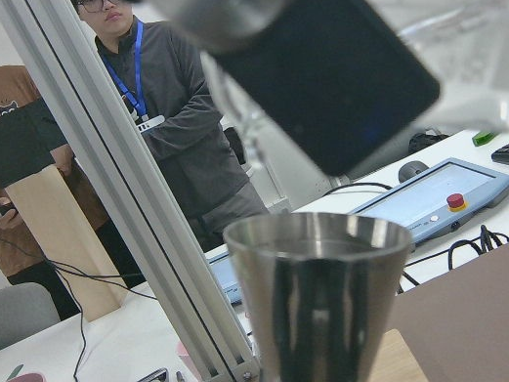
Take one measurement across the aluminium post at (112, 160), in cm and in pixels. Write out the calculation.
Actual size ≈ 6.4 cm
Opposite edges: (88, 174), (144, 143)
Apparent size = √((144 − 88)² + (174 − 143)²) = 64 px
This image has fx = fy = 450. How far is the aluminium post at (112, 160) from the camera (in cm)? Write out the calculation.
Depth = focal length × actual size ÷ apparent size = 450 × 6.4 ÷ 64 = 45.0 cm
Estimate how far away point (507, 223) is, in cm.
76.7
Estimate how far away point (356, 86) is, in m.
0.14
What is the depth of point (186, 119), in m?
1.38
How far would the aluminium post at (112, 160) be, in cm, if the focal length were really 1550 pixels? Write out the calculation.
Depth = focal length × actual size ÷ apparent size = 1550 × 6.4 ÷ 64 = 155.0 cm
